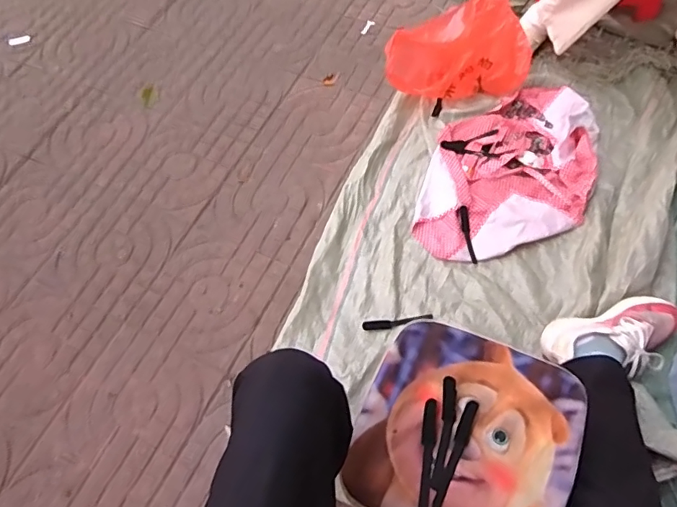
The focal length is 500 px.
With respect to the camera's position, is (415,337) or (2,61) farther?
(2,61)

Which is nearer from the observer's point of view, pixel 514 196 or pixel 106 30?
pixel 514 196

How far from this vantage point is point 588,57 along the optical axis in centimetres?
123.2

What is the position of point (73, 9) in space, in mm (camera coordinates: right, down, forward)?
(-778, -722, 1519)

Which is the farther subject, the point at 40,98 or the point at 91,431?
the point at 40,98

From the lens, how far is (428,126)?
3.875 ft

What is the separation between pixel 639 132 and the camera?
108.5cm

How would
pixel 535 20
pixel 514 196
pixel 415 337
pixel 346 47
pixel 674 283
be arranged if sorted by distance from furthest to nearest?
pixel 346 47
pixel 535 20
pixel 514 196
pixel 674 283
pixel 415 337

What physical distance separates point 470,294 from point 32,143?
1.12 metres

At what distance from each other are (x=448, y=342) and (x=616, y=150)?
28.83 inches

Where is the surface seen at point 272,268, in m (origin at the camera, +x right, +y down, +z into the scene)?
(-0.137, 0.031, 1.070)

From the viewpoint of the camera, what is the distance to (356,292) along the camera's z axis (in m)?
1.01

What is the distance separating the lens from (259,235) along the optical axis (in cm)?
111.0

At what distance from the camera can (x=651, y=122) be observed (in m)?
1.09

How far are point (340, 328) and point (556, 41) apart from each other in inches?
32.53

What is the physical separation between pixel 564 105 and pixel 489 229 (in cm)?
38.4

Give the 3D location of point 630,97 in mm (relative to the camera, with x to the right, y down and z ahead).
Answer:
(693, -370, 1165)

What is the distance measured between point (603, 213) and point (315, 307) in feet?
2.03

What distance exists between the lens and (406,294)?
39.34 inches

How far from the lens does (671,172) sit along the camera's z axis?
0.94m

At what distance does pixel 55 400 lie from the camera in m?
0.98

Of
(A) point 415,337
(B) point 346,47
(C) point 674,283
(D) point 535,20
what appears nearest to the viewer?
(A) point 415,337

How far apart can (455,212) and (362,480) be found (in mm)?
617
